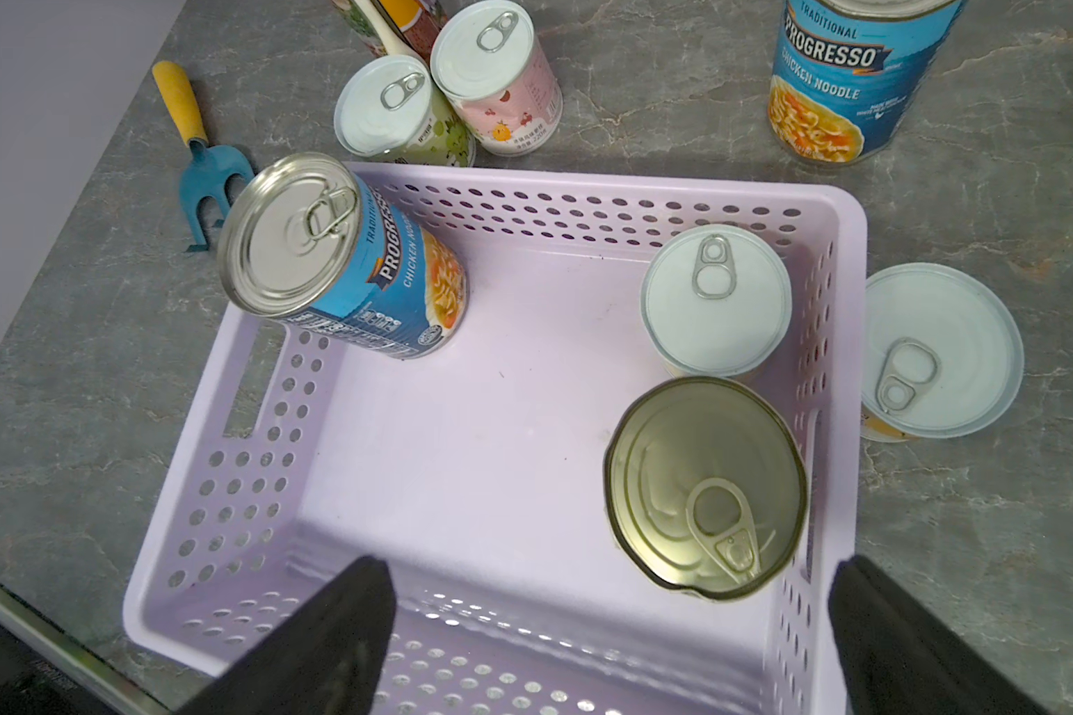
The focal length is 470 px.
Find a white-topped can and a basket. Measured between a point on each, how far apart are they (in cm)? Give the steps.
White-topped can: at (494, 75), depth: about 30.6 cm
Basket: at (433, 463), depth: about 30.9 cm
Offset across the image: about 24.0 cm
Depth offset = 30.9 - 30.6 = 0.3 cm
Total distance = sqrt(offset across the image^2 + depth offset^2) = sqrt(24.0^2 + 0.3^2) = 24.0 cm
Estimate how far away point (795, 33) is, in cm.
23.9
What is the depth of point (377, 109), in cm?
31.8
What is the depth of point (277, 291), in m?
0.230
